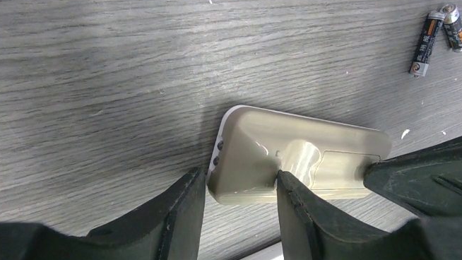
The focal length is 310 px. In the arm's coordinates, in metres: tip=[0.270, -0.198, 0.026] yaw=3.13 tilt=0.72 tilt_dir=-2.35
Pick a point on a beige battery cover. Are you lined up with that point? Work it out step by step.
Beige battery cover: at (270, 140)
Spot straight below the gripper: (238, 175)
Offset right in the image ≈ 0.014 m
Offset up in the image ≈ 0.017 m
Image right, in the arm's axes = (cos(yaw), sin(yaw)) = (cos(3.13), sin(3.13)) = (-1.000, 0.012)
Image up, in the arm's axes = (-sin(yaw), cos(yaw)) = (-0.012, -1.000)
Move = offset right × image right + offset up × image up = 0.014 × (-1.000, 0.012) + 0.017 × (-0.012, -1.000) = (-0.014, -0.017) m
Goal = tip + move = (0.270, -0.198) + (-0.014, -0.017) = (0.256, -0.215) m
Distance to move = √((-0.014)² + (-0.017)²) = 0.022 m
Lined up (within 0.02 m)? 0.022 ≥ 0.02, so no
